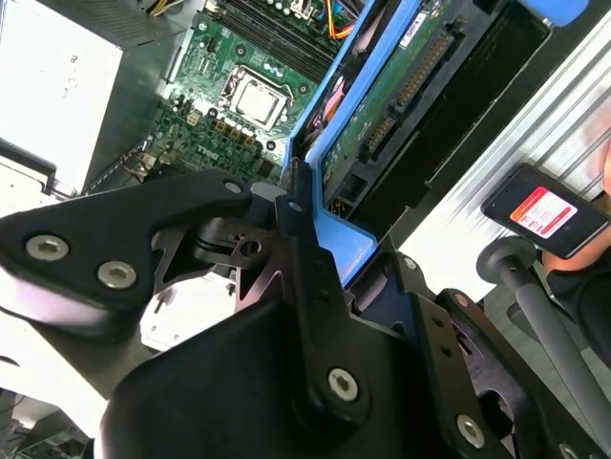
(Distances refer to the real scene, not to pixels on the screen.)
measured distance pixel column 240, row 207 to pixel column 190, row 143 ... 15 in.
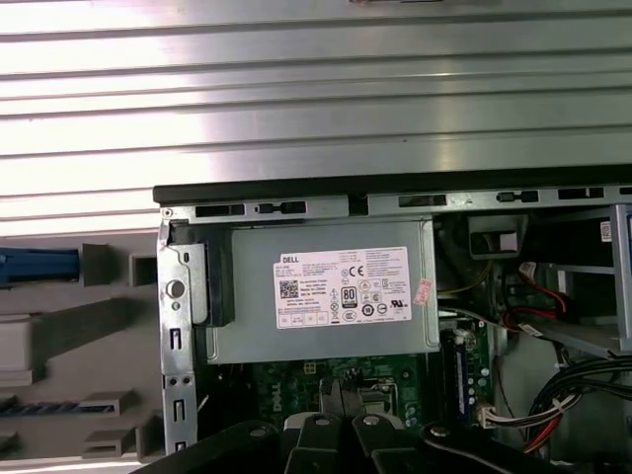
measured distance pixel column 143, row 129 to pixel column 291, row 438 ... 14 in.
